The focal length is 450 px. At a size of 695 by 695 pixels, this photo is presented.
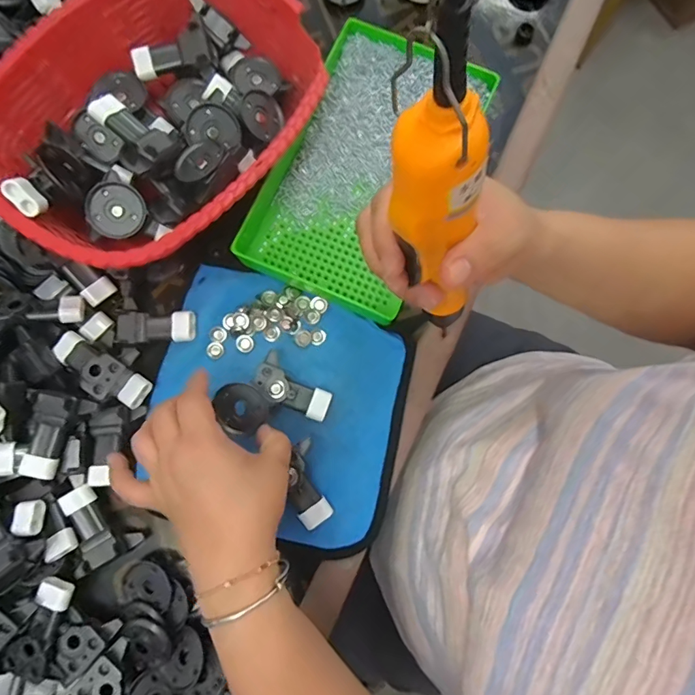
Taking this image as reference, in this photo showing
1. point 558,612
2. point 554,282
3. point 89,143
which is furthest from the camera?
point 89,143

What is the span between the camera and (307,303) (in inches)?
15.53

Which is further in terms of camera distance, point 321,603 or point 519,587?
point 321,603

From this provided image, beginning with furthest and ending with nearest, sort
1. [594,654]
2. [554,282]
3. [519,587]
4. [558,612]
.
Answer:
[554,282] → [519,587] → [558,612] → [594,654]

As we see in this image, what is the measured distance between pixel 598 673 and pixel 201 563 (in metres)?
0.208

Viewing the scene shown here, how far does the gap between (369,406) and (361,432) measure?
23 millimetres

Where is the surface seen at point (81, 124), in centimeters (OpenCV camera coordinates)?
(-21.7, -18.2, 36.9)

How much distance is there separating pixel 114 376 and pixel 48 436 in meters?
0.066

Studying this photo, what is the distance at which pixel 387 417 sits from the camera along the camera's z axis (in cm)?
37.7

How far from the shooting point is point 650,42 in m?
1.310

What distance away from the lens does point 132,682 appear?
33.8 cm

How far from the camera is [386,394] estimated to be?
0.382 metres

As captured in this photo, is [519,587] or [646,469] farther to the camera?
[519,587]

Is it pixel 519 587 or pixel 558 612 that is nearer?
pixel 558 612

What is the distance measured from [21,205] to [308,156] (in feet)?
0.737

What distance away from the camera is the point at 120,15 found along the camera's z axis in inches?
14.46

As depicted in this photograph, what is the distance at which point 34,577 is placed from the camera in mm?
343

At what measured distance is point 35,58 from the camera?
0.338 m

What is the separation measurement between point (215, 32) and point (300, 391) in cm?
32.1

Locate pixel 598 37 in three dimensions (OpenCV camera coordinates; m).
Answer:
(0.723, -0.892, 1.301)

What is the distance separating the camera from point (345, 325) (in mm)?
391

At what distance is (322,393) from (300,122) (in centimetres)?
21.5

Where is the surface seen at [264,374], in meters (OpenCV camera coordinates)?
(-0.067, 0.022, 0.364)
